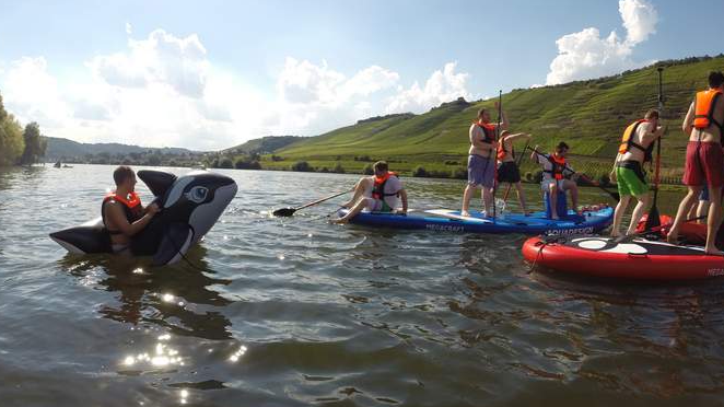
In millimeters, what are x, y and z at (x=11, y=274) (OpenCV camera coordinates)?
(-5900, 1186, 7616)

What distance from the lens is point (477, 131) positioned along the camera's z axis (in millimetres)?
13146

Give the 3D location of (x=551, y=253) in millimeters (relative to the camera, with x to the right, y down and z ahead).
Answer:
(3534, 925, 8608)

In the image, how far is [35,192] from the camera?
77.8 feet

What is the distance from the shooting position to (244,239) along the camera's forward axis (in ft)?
36.6

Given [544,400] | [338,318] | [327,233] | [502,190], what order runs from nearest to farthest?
[544,400]
[338,318]
[327,233]
[502,190]

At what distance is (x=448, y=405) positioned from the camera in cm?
406

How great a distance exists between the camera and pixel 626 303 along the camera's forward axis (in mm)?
7019

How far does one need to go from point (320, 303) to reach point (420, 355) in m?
2.01

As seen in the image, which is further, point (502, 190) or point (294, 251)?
point (502, 190)

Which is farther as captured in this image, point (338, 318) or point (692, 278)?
point (692, 278)

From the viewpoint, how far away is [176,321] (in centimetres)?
578

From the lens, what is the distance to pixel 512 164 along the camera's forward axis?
45.8ft

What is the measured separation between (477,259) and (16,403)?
7773mm

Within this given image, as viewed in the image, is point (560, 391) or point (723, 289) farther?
point (723, 289)

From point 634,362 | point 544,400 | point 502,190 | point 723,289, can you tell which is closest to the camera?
point 544,400

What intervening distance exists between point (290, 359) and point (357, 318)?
4.49 feet

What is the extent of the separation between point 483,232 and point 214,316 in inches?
331

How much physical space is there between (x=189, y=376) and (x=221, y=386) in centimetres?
39

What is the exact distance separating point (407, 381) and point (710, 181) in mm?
7155

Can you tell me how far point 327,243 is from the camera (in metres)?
10.9

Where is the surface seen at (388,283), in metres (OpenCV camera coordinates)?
(0.44, 1.34, 7.68)

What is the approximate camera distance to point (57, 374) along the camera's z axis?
437cm
